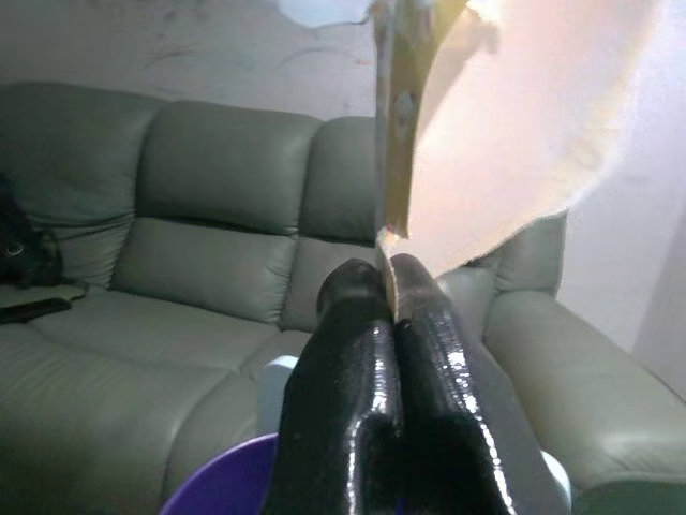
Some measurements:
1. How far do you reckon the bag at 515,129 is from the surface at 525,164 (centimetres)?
1.1
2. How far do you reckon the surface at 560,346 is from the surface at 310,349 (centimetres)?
90.0
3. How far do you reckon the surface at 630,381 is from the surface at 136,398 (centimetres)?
87.8
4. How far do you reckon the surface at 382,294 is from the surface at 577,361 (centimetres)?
86.6
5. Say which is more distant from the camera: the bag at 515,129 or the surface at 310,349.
bag at 515,129
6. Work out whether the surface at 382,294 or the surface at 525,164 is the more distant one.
surface at 525,164
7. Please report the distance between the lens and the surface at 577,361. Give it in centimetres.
80.2
